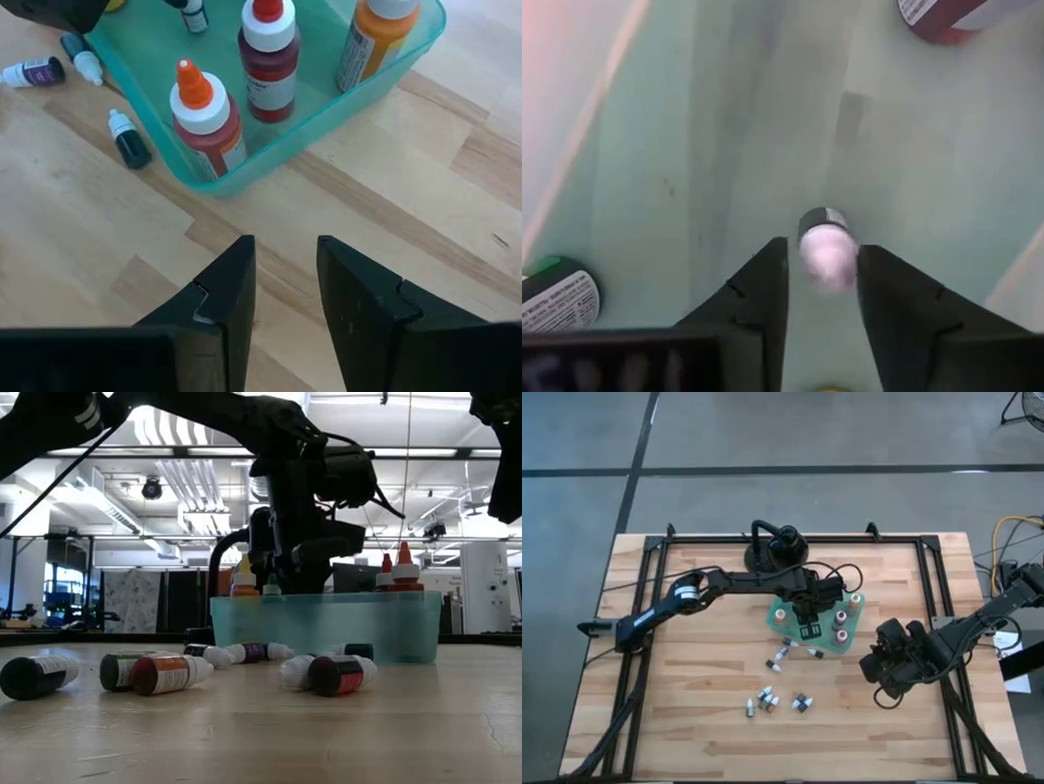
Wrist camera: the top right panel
Report fingertip-to-tray at (768, 120) range.
=> 2.2 inches
to reach the bottle at (825, 247) the gripper should move how much each direction in its frame
=> left: 0.0 inches; up: 0.3 inches; back: 0.3 inches
